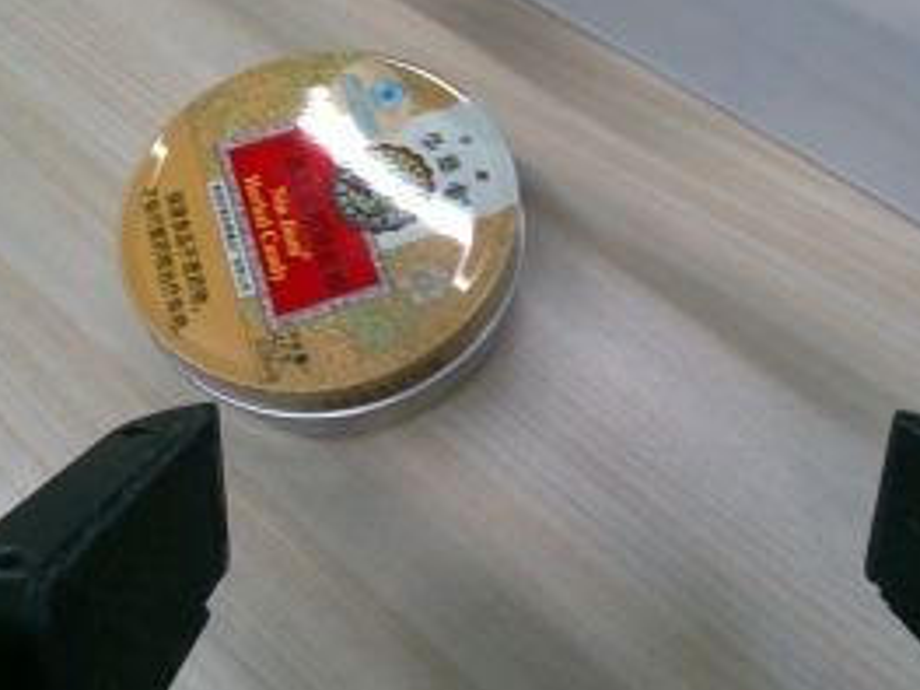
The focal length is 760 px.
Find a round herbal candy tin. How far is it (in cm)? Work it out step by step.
Location: (320, 236)
Edges: (141, 165), (504, 305)
Size in the image = sqrt((504 - 141)^2 + (305 - 165)^2) = 389 px
Physical size ≈ 6.9 cm
Depth = focal length * physical size / size in the image = 760 * 6.9 / 389 = 13.5 cm
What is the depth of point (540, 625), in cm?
12.6
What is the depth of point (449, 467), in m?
0.14
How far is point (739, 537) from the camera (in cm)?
13.1
